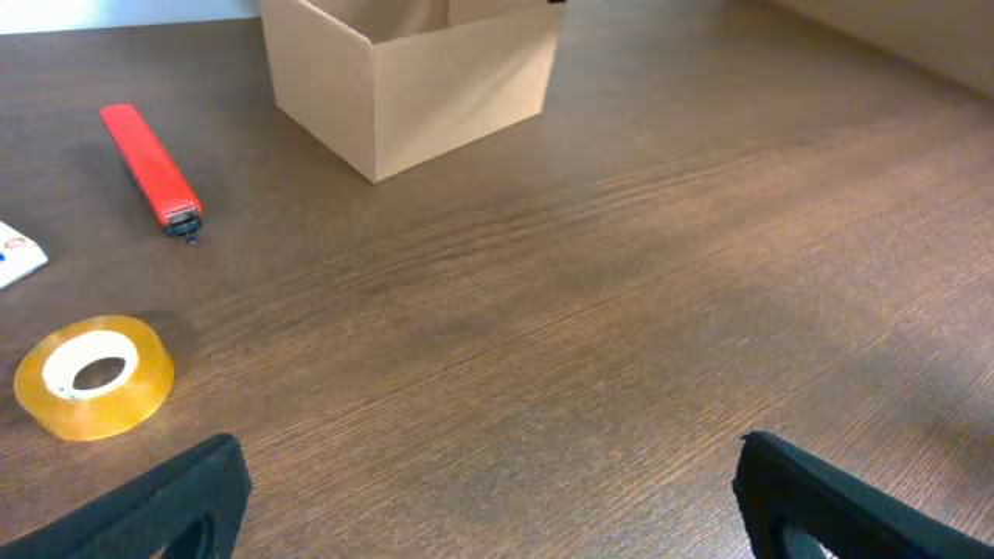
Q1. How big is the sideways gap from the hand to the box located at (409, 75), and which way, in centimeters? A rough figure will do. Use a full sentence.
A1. The side offset from the fingertips to the box located at (409, 75) works out to 6 cm to the left.

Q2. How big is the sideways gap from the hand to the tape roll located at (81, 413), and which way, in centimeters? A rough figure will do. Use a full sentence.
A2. The side offset from the fingertips to the tape roll located at (81, 413) works out to 17 cm to the left.

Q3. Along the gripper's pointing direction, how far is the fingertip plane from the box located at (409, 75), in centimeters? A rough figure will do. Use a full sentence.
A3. Measured along the approach axis, the fingertips are short of the box located at (409, 75) by 29 cm.

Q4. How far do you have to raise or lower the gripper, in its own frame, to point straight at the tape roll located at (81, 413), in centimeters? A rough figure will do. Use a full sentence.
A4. The gripper's vertical error to the tape roll located at (81, 413), expressed in its own frame, is 7 cm down.

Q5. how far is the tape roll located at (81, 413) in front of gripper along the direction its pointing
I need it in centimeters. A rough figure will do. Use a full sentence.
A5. Measured along the approach axis, the fingertips are short of the tape roll located at (81, 413) by 9 cm.

